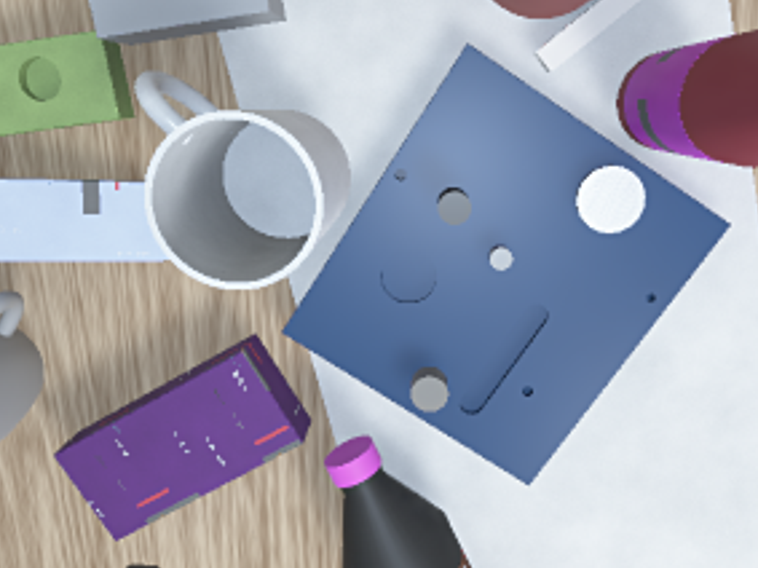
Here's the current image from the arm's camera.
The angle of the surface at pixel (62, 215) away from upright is 75 degrees.
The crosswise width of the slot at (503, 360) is 14 mm.
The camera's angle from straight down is 15 degrees.
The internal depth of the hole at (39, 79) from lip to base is 7 mm.
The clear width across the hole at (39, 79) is 23 mm.
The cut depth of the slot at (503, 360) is 4 mm.
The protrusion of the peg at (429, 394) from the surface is 16 mm.
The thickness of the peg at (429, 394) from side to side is 21 mm.
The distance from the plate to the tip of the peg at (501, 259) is 9 mm.
